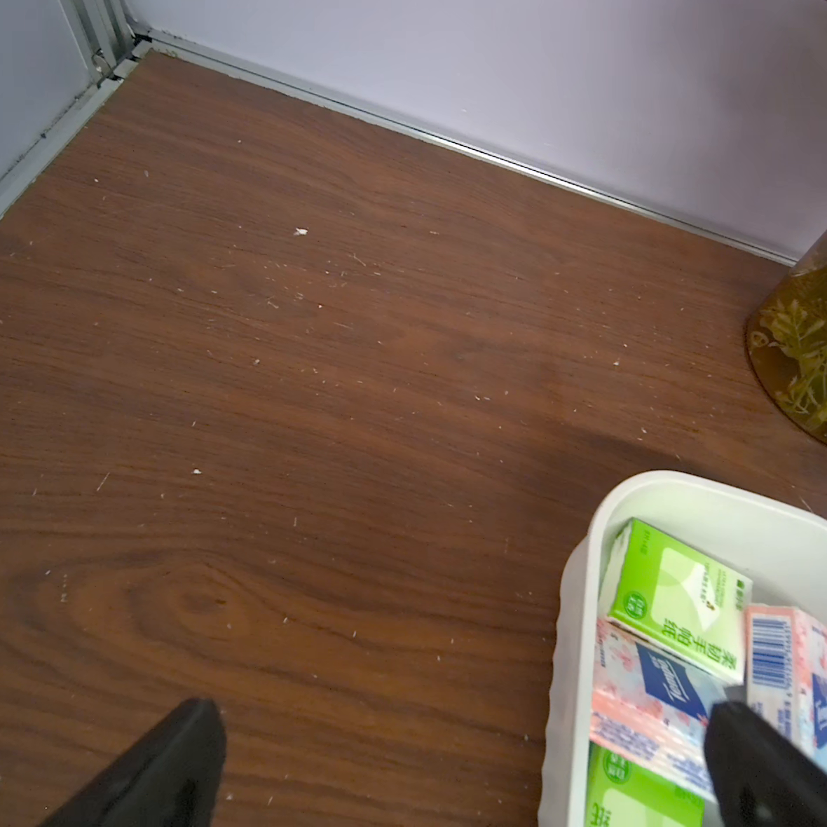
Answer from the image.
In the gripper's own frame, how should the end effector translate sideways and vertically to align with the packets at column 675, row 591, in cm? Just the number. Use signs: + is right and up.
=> (+10.3, -8.5)
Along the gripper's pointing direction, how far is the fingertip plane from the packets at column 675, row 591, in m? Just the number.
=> 0.122
